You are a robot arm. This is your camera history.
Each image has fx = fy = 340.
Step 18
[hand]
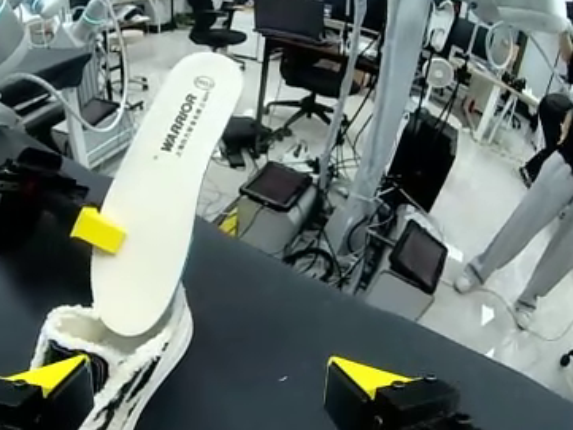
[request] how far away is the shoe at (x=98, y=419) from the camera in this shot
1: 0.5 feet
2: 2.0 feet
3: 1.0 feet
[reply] 1: 0.5 feet
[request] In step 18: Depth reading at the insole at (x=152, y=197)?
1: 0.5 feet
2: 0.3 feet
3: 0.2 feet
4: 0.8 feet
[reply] 4: 0.8 feet
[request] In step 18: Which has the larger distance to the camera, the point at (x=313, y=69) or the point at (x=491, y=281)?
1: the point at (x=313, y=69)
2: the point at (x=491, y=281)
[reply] 1: the point at (x=313, y=69)
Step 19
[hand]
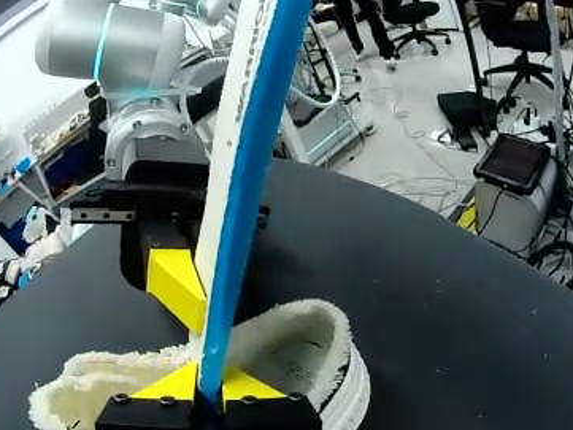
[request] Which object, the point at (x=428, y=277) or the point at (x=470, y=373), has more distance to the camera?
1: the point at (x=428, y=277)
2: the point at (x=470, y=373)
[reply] 1: the point at (x=428, y=277)
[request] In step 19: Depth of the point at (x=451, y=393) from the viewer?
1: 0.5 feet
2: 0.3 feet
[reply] 1: 0.5 feet
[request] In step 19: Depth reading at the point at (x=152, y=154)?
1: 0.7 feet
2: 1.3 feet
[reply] 1: 0.7 feet
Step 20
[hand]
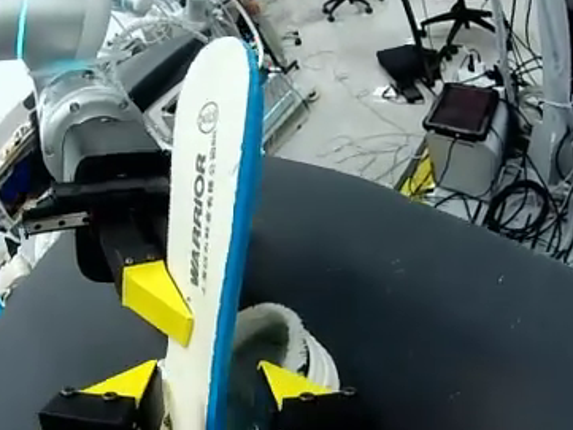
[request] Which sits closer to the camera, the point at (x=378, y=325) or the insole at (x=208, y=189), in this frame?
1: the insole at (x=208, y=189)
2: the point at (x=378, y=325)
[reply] 1: the insole at (x=208, y=189)
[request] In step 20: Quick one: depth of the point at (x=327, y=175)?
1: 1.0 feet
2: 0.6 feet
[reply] 1: 1.0 feet
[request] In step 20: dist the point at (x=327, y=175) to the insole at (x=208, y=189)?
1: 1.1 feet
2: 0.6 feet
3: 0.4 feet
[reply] 2: 0.6 feet
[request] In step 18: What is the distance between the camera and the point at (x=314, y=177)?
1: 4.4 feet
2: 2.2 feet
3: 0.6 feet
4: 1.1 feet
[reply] 1: 4.4 feet
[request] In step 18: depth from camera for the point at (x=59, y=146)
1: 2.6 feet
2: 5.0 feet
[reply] 2: 5.0 feet
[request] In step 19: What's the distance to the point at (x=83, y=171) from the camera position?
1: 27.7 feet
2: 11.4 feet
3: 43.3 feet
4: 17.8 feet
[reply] 2: 11.4 feet
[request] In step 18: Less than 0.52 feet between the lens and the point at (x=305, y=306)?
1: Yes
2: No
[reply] 2: No
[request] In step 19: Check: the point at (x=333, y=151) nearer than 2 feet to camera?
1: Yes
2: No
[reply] 2: No
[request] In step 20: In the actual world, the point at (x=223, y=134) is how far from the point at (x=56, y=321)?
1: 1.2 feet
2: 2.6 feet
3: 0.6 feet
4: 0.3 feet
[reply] 1: 1.2 feet
